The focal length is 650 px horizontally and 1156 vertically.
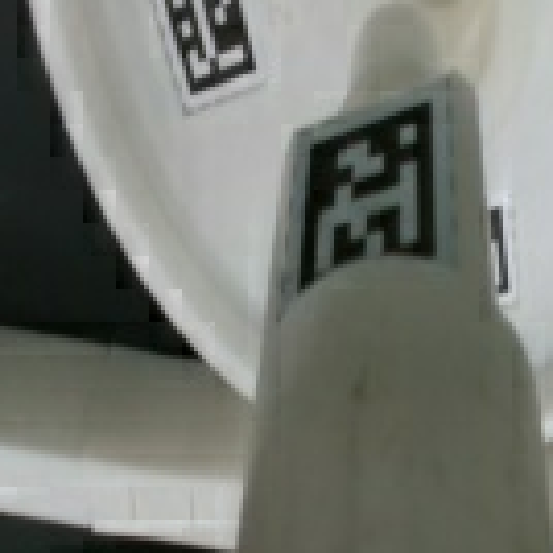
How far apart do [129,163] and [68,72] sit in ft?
0.076

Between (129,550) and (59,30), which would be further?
(129,550)

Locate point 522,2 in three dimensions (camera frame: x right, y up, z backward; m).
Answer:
(0.055, 0.035, -0.142)

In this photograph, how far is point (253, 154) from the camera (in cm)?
19.6

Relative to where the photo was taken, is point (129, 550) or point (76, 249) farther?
point (129, 550)

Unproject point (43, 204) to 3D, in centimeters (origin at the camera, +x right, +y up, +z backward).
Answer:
(-7.4, 1.3, -22.1)

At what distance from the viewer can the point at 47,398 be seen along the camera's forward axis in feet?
0.766

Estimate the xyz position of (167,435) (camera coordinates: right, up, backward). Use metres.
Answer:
(-0.037, -0.031, -0.228)

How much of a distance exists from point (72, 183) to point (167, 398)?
0.167 feet

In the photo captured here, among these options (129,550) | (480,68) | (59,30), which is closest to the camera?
(480,68)

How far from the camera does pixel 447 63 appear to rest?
161 mm

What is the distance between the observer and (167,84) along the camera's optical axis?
19.1 cm

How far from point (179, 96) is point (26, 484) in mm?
96

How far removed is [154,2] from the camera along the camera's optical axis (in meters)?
0.182

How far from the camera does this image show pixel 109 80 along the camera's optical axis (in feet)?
0.620

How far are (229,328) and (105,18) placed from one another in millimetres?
65

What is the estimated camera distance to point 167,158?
0.201 meters

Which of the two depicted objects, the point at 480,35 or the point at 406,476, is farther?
the point at 480,35

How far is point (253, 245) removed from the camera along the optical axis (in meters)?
0.209

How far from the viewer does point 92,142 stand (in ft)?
0.621

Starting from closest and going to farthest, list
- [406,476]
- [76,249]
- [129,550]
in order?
[406,476], [76,249], [129,550]

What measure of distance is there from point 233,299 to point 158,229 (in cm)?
2.7

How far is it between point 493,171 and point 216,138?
8.1 cm
